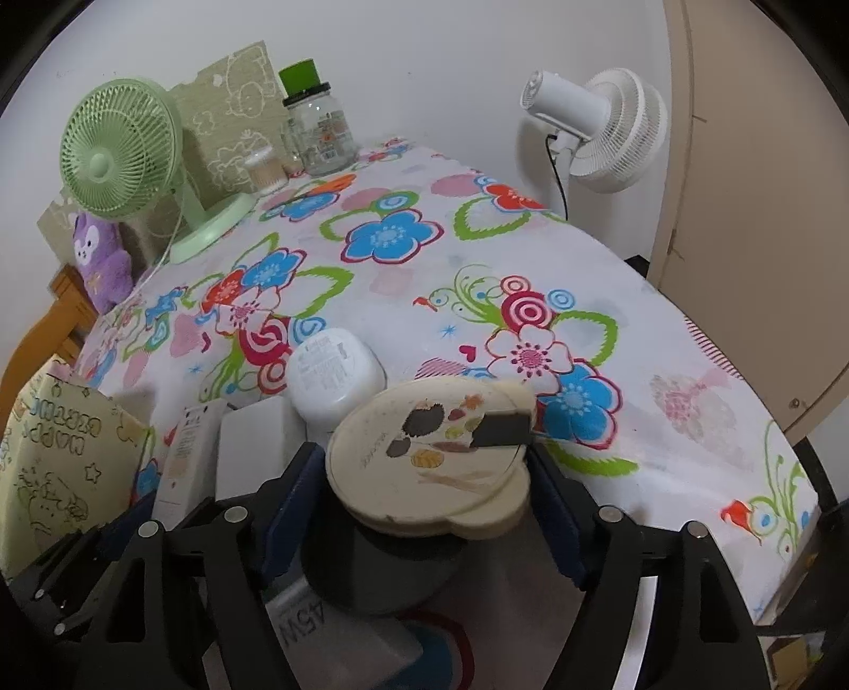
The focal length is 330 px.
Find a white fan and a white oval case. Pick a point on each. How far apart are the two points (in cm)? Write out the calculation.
White fan: pixel (600, 128), depth ≈ 41.4 cm
White oval case: pixel (335, 372), depth ≈ 14.3 cm
Gap across the image ≈ 56.7 cm
Depth gap = 41.4 - 14.3 = 27.1 cm
Total distance = sqrt(gap across the image^2 + depth gap^2) = sqrt(56.7^2 + 27.1^2) = 62.8 cm
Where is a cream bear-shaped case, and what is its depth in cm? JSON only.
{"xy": [425, 462], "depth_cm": 10.2}
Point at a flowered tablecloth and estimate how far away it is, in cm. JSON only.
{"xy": [425, 266], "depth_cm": 20.9}
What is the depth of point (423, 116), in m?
0.501
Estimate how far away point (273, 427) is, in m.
0.128
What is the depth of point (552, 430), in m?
0.124
